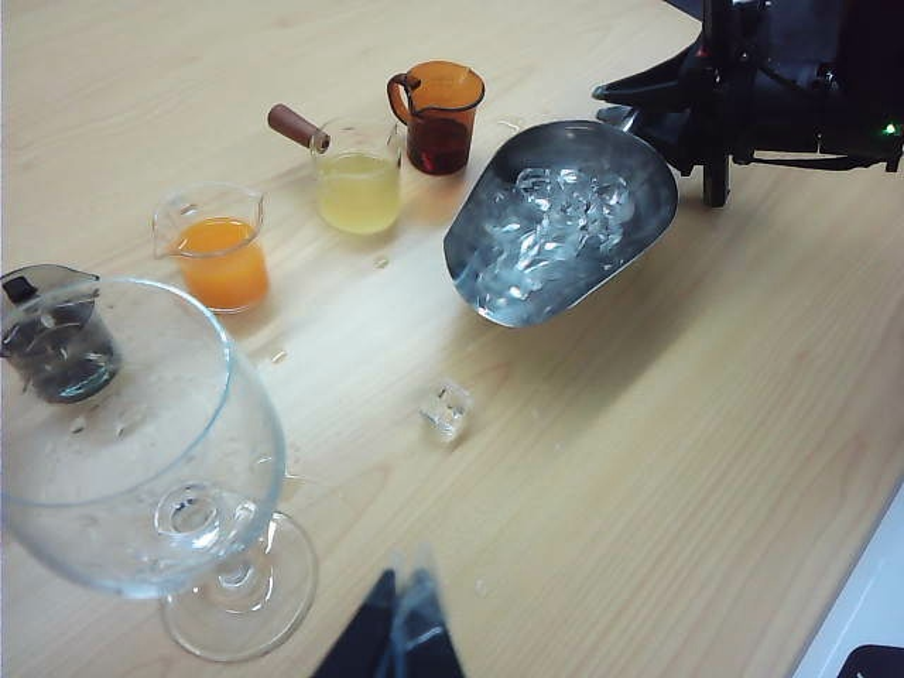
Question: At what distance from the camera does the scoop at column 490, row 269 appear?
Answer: 37.6 cm

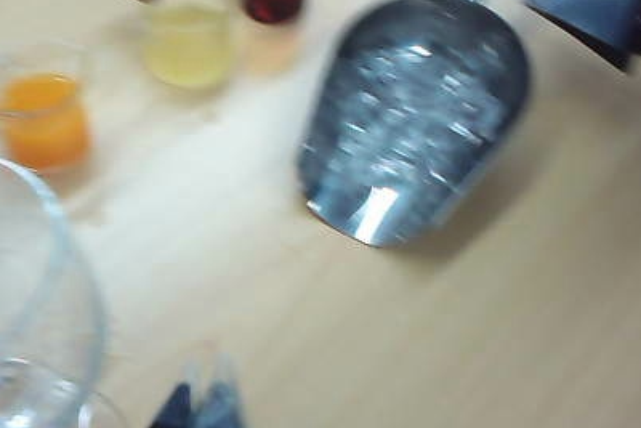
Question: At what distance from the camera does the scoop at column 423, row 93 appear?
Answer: 44.4 cm

